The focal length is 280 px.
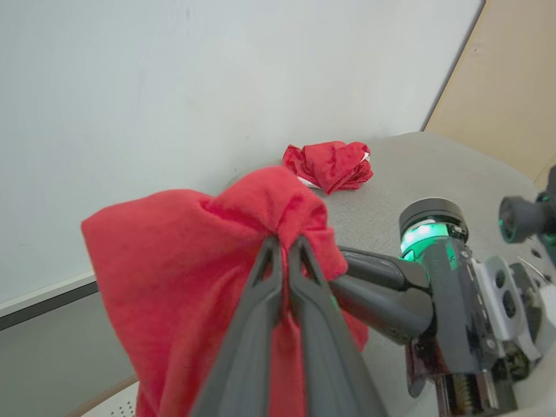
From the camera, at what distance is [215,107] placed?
0.658m

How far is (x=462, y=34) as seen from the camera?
138.6cm

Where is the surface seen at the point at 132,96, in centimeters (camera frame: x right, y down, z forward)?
(-26.9, -20.7, 52.4)

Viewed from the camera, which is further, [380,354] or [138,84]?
[138,84]

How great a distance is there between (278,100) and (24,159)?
0.577 metres

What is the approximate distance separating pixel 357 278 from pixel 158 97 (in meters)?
0.554

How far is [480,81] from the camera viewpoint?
1.358 metres

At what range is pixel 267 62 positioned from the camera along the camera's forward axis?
27.25 inches

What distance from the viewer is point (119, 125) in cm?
53.3

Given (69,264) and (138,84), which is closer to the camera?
(138,84)

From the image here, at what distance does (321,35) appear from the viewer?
2.514ft

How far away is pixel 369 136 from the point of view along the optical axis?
127.5 cm

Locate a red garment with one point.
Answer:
(180, 260)

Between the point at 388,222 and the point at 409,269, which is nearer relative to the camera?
the point at 409,269

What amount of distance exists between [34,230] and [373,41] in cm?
105.0

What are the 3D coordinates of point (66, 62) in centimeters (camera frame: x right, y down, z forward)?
(-32.7, -22.6, 43.3)

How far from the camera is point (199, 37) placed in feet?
1.820

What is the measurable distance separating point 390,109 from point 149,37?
42.32 inches
